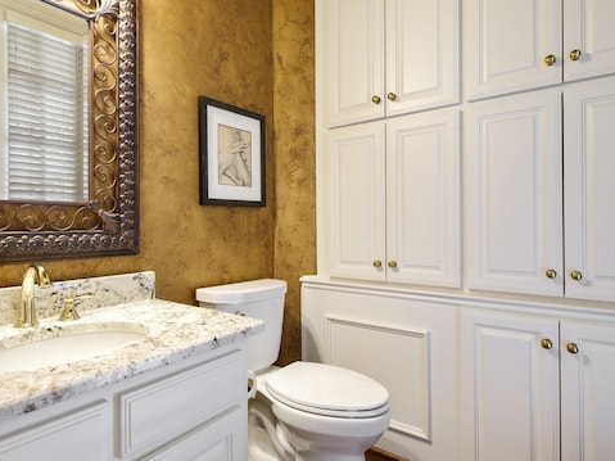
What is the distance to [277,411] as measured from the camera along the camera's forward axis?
1.30 metres

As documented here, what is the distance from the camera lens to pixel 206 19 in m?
1.62

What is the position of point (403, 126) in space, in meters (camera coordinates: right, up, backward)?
(0.39, 0.43, -1.63)

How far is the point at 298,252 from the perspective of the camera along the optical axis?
197cm

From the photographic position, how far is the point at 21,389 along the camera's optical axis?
59cm

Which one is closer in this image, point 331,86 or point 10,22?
point 10,22

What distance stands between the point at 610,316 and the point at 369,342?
0.82 metres

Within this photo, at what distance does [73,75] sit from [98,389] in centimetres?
98

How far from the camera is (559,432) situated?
1.34 metres

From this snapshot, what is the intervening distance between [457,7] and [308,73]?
2.32ft

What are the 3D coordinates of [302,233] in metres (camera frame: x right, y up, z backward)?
(-0.03, -0.01, -1.96)

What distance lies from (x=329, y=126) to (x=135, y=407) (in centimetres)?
146

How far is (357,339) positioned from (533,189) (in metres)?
0.90

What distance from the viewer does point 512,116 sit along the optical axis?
4.66ft

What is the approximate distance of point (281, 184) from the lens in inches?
79.6

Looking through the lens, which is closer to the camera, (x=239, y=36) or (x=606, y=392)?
(x=606, y=392)

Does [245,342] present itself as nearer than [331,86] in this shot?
Yes

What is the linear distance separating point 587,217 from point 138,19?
1659mm

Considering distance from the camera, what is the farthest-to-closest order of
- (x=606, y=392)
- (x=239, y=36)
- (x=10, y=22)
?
(x=239, y=36) > (x=606, y=392) > (x=10, y=22)

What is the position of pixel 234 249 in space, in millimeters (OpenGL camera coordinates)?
(-355, -92, -1782)

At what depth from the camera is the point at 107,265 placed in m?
1.23

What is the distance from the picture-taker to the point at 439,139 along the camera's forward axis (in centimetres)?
155

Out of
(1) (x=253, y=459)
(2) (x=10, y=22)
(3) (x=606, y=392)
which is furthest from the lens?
(1) (x=253, y=459)
